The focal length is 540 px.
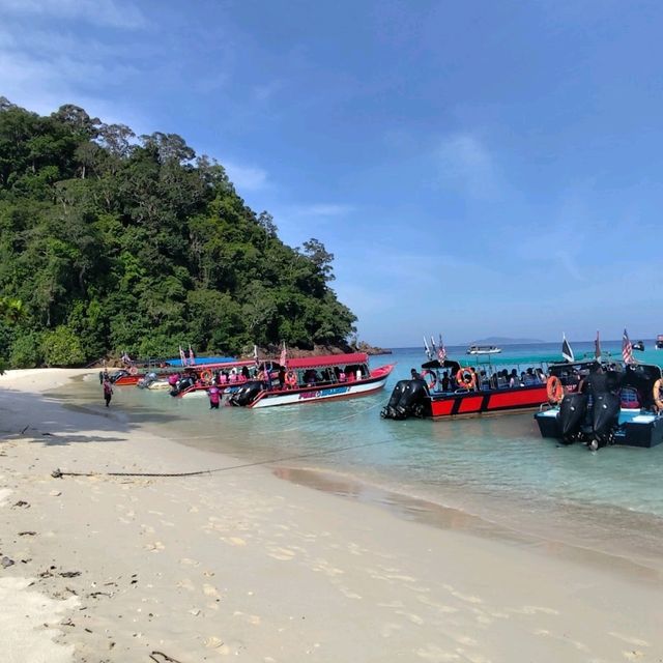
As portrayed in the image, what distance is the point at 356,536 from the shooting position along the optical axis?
23.3 ft

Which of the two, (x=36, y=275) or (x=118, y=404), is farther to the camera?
(x=36, y=275)

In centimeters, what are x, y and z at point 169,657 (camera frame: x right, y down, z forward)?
(-103, 207, 346)

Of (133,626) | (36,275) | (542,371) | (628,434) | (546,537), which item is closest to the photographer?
(133,626)

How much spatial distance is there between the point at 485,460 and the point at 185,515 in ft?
29.2

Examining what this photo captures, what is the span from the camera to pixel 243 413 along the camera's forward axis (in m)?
25.3

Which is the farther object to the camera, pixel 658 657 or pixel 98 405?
pixel 98 405

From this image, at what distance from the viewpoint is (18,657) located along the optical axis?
3.33 metres

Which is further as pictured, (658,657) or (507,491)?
(507,491)

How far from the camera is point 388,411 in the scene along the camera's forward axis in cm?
2198

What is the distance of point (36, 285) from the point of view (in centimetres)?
5953

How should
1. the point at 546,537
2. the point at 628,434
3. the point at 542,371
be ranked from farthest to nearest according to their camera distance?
the point at 542,371
the point at 628,434
the point at 546,537

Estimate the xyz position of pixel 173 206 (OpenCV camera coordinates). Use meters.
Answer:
(-23.09, -18.24, 79.50)

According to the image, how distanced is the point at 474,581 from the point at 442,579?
0.33 meters

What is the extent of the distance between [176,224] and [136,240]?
875cm

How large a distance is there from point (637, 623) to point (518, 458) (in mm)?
9645

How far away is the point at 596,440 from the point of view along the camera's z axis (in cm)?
1439

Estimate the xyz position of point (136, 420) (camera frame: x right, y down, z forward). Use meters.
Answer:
(-8.11, 3.68, 22.59)

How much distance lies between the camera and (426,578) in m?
5.53

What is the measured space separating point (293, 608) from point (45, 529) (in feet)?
10.3

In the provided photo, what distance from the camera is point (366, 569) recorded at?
5703 millimetres

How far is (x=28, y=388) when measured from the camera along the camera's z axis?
36.2 m

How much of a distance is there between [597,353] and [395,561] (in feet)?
57.2
